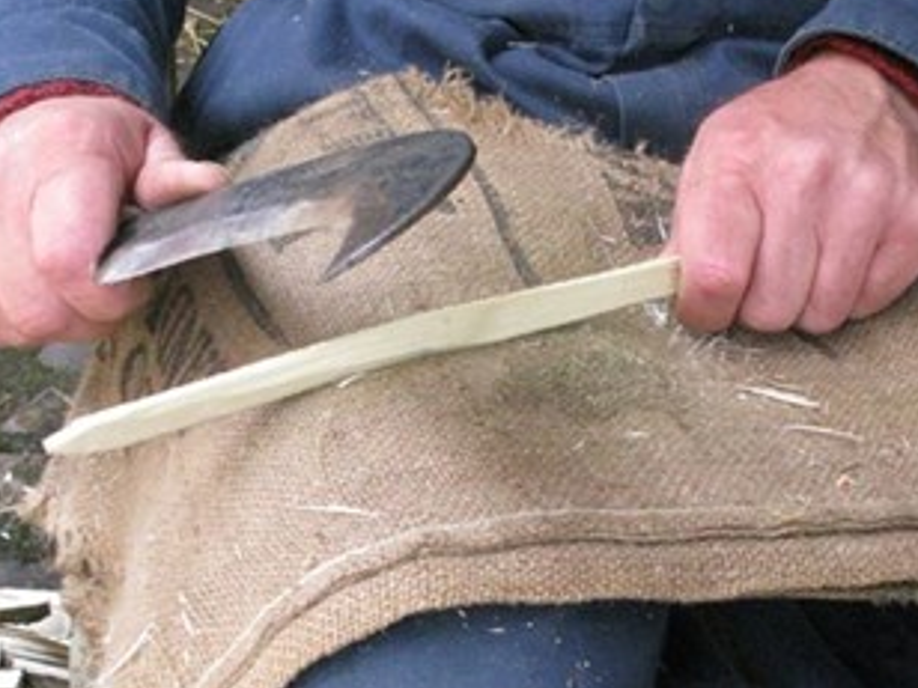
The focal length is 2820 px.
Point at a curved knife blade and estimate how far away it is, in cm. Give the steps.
Position in the image: (302, 206)
Edge pixels: (99, 260), (472, 159)
Size in pixels = sqrt((472 - 99)^2 + (260 - 159)^2) = 386 px
Physical size ≈ 15.3 cm
Distance = focal length * physical size / size in pixels = 2820 * 15.3 / 386 = 111.8 cm
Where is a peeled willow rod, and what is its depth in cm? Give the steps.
Position in the image: (368, 352)
Edge pixels: (46, 442), (678, 269)
Size in pixels = sqrt((678 - 46)^2 + (442 - 269)^2) = 655 px
Physical size ≈ 28.8 cm
Distance = focal length * physical size / size in pixels = 2820 * 28.8 / 655 = 124.0 cm
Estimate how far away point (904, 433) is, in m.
1.260
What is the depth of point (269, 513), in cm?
121.3
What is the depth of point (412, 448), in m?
1.204
